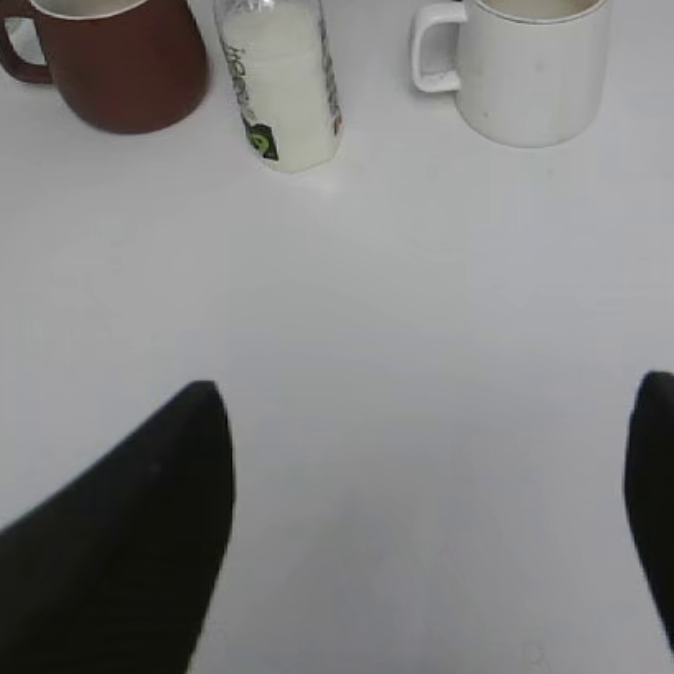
### How far does the hand need to go straight ahead to be even with the cup at pixel <528, 79> in cm? Reply in plain English.
34.4 cm ahead.

### The gripper must shift which way to line up with the milk at pixel <279, 60>, left or right? Reply in plain English.
I'm going with left.

### For the bottle at pixel <267, 5>, what's the left/right correction for the gripper in cm? Reply in plain English.
7.3 cm left to line up with the bottle at pixel <267, 5>.

### Determine whether the cup at pixel <528, 79> is positioned to the right of the gripper in the frame.
yes

### In the wrist image, what vertical offset does the milk at pixel <279, 60> have from the end effector's pointing axis in cm? Reply in plain English.
Target offset 0.3 cm up.

### What's the along-axis gap between the gripper tips and the milk at pixel <279, 60> in cm? Reply in plain English.
About 31.4 cm.

